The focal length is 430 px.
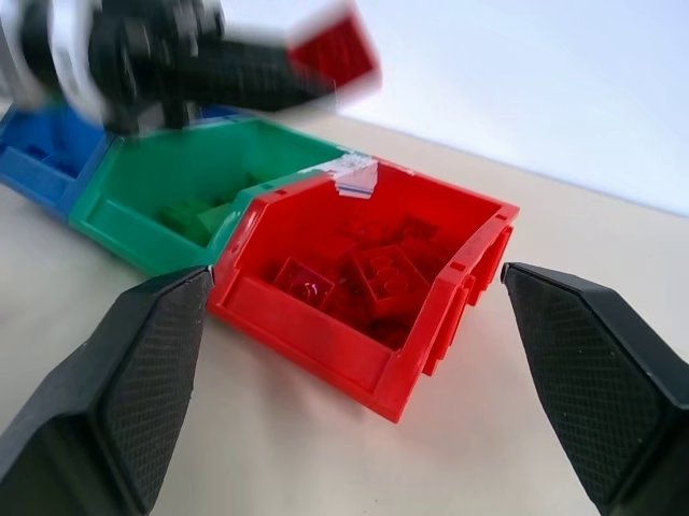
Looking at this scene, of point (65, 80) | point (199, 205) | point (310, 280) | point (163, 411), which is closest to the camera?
point (163, 411)

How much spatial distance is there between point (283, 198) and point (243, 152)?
15.6 cm

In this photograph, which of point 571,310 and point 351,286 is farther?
point 351,286

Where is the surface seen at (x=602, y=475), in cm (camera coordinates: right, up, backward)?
(4.2, -3.5, -6.7)

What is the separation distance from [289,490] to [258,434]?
0.102 feet

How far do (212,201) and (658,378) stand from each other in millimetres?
344

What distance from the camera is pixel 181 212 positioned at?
12.56 inches

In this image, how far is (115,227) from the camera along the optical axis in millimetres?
266

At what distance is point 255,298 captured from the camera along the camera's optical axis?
8.74 inches

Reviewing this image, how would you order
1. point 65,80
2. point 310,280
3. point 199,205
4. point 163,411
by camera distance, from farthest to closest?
point 199,205 → point 310,280 → point 65,80 → point 163,411

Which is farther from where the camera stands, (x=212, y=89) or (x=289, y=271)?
(x=289, y=271)

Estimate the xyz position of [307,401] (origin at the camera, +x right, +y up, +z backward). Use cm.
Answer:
(-1.6, -7.6, -22.1)

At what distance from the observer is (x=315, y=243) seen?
0.287 m

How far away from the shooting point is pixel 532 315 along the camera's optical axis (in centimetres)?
9.0

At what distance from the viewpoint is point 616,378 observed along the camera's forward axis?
0.210ft

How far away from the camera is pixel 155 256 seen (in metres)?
0.249

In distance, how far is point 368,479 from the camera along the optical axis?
18.7cm

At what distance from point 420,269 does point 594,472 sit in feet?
0.698

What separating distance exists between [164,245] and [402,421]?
0.539ft

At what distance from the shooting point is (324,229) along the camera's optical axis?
292 millimetres

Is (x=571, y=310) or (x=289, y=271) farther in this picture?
(x=289, y=271)

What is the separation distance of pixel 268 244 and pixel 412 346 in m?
0.103

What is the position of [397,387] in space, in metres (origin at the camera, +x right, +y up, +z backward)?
(0.026, -0.057, -0.184)
